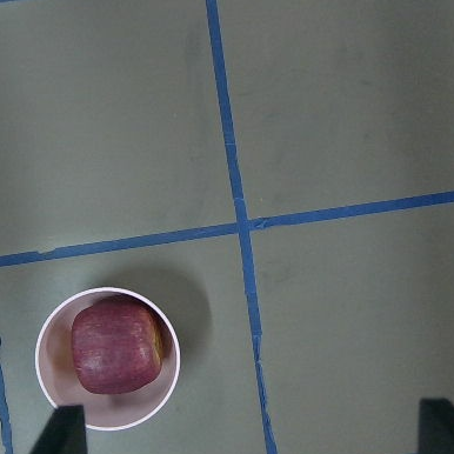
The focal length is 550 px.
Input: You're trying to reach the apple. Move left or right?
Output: left
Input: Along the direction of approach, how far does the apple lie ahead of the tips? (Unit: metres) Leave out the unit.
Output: 0.271
